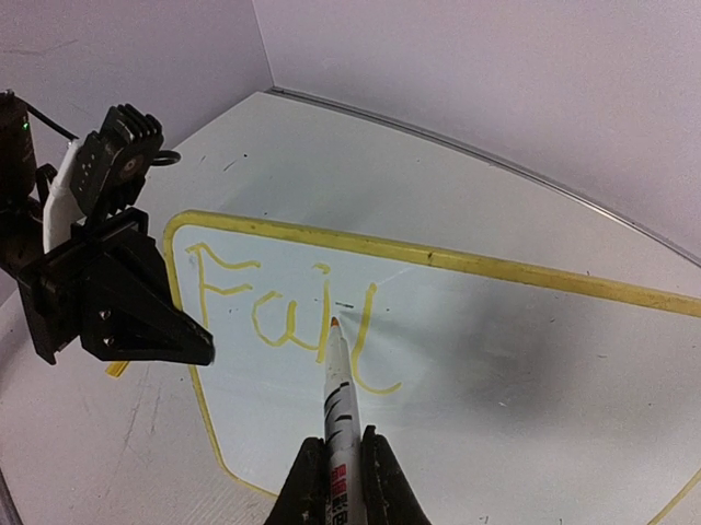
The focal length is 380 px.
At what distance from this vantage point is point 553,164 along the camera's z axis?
1.450ft

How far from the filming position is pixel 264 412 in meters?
0.202

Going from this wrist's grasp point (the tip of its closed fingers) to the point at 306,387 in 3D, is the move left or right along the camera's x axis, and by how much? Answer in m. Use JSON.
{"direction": "left", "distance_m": 0.020}

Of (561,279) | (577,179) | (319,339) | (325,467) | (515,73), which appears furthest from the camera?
(577,179)

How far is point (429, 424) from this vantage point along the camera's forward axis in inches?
6.38

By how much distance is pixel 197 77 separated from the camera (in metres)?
0.601

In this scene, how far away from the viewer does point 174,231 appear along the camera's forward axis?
16.9 cm

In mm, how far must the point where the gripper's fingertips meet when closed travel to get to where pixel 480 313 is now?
69

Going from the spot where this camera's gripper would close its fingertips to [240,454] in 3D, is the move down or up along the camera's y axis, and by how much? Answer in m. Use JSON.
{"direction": "down", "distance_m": 0.082}

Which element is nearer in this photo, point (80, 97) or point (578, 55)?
point (578, 55)

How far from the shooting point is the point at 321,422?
18.8 centimetres

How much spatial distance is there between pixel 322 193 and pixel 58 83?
44.0 cm

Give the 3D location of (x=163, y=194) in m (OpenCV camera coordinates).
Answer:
(-0.274, -0.106, 0.527)

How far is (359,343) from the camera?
156 mm

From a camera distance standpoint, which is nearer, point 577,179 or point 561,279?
point 561,279

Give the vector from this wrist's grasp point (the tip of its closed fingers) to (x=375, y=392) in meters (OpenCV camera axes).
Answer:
(0.012, 0.008, 0.071)

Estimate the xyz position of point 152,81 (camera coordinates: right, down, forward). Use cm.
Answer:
(-32.4, -31.0, 53.6)

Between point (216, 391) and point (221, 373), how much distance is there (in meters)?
0.019

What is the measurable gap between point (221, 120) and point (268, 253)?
0.582 meters

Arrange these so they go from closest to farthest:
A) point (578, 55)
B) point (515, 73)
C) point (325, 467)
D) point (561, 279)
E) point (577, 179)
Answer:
point (325, 467) → point (561, 279) → point (578, 55) → point (515, 73) → point (577, 179)

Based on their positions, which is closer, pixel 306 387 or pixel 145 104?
pixel 306 387

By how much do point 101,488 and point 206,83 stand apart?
0.659 meters

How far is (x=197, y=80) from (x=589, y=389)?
71.9 centimetres

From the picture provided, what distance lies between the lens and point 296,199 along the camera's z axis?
0.472m

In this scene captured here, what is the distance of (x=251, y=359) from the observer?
185 mm

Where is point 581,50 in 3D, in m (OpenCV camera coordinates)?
(0.264, -0.235, 0.315)

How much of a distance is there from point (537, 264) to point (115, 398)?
467mm
